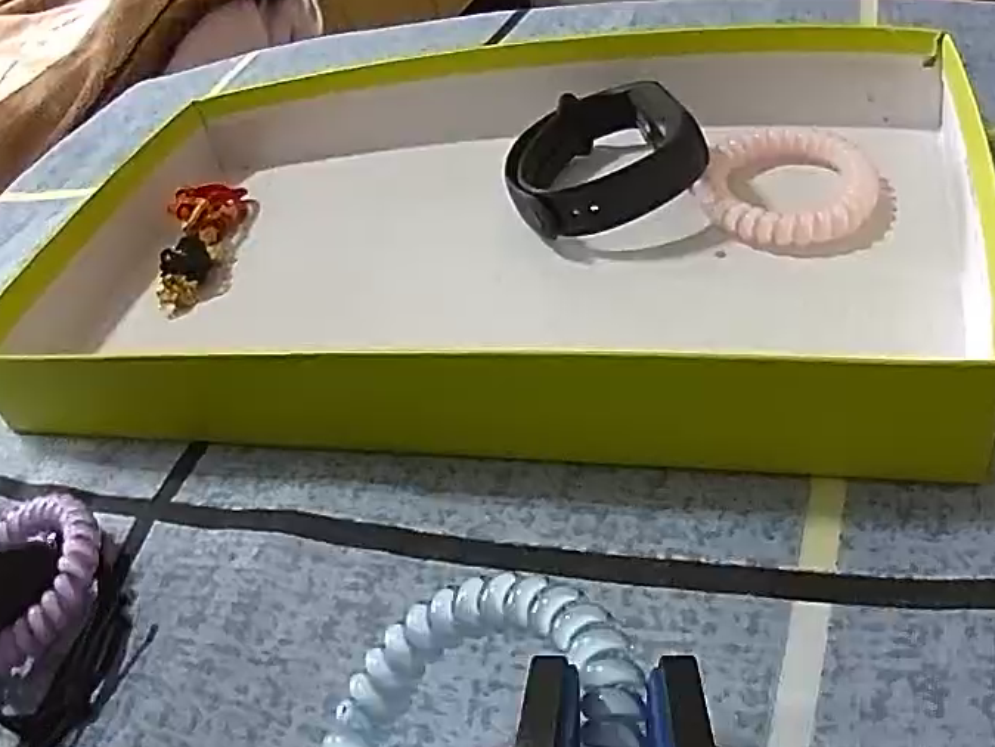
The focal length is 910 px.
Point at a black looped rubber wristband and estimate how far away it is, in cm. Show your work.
Position in the image: (647, 109)
Edge pixels: (514, 200), (689, 113)
Span in pixels = √((689 - 514)² + (200 - 113)²) = 195 px
Physical span ≈ 5.2 cm
Distance from the camera = focal length × physical span / span in pixels = 910 × 5.2 / 195 = 24.3 cm
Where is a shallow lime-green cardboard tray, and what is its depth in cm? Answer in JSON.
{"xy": [868, 417], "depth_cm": 15.9}
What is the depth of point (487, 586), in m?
0.136
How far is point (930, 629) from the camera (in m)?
0.149
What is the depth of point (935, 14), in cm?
31.2
